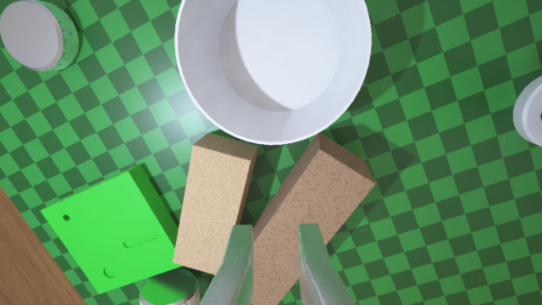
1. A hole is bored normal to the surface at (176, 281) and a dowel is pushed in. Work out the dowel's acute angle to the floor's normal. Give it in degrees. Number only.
90
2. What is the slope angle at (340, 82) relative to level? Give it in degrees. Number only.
78
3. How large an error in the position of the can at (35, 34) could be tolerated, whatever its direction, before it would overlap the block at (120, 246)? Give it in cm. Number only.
16.0
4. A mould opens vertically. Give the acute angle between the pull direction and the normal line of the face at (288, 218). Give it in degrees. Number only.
0
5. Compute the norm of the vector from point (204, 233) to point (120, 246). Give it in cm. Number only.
15.8
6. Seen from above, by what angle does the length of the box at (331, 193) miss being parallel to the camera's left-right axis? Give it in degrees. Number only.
59
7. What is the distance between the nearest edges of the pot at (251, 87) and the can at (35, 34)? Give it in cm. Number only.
17.7
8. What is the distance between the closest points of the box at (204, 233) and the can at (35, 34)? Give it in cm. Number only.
20.1
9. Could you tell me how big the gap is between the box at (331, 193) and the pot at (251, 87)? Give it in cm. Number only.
2.1
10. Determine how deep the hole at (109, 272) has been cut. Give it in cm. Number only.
0.4
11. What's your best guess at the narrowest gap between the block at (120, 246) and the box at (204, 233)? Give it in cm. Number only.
0.9
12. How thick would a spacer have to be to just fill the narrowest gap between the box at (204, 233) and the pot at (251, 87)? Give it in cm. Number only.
3.7
